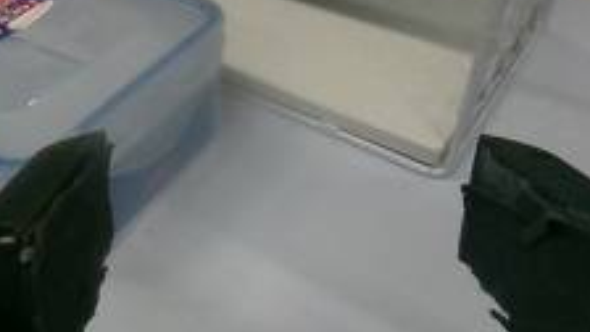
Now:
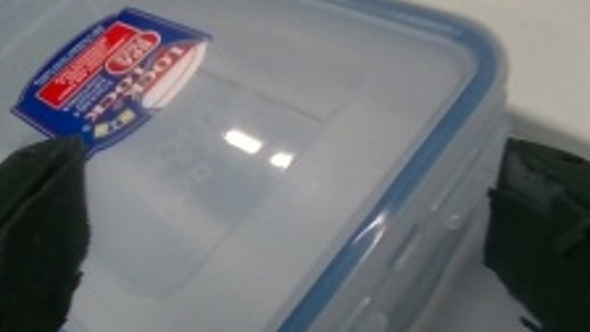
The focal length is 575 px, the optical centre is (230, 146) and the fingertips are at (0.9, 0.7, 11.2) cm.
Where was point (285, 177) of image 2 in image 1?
[97, 65]
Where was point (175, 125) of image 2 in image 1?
[29, 37]
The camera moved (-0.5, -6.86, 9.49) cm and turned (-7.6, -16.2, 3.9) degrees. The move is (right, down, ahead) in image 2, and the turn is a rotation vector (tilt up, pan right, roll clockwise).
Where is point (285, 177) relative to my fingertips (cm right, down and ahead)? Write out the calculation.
Same point in image 1: (97, 65)
Lens distortion: small
Without the rotation = (97, 65) rotated by (7.6, 16.2, -3.9) degrees = (253, -8)
Shift in y = -8 - 177 = -185 px
Pixels from centre = -8 - 146 = -154 px
Depth = (focal length * move down - pixels from centre * move ahead) / shift = (575 * (-6.86) - (-154) * 9.49) / (-185) = (-3944.5 - (-1461.46)) / (-185) = -2483.04 / (-185) = 13.4 cm
Right of the camera = (x - centre x) * depth / focal length = (285 - 230) * 13.4 / 575 = 1.3 cm
Down from the camera = (y - centre y) * depth / focal length = (177 - 146) * 13.4 / 575 = 0.7 cm
Offset = (right, down, depth) - fingertips = (1.3, 0.7, 13.4) - (0.9, 0.7, 11.2) = (0.4, 0.0, 2.2) cm
Is that point where the fingertips would close? no
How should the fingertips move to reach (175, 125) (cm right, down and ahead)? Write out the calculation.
Same point in image 1: (29, 37)
Lens distortion: small
Without the rotation = (29, 37) rotated by (7.6, 16.2, -3.9) degrees = (187, -28)
Shift in y = -28 - 125 = -153 px
Pixels from centre = -28 - 146 = -174 px
Depth = (focal length * move down - pixels from centre * move ahead) / shift = (575 * (-6.86) - (-174) * 9.49) / (-153) = (-3944.5 - (-1651.26)) / (-153) = -2293.24 / (-153) = 15.0 cm
Right of the camera = (x - centre x) * depth / focal length = (175 - 230) * 15.0 / 575 = -1.4 cm
Down from the camera = (y - centre y) * depth / focal length = (125 - 146) * 15.0 / 575 = -0.5 cm
Offset = (right, down, depth) - fingertips = (-1.4, -0.5, 15.0) - (0.9, 0.7, 11.2) = (-2.3, -1.2, 3.8) cm
Is that point where the fingertips would close? no
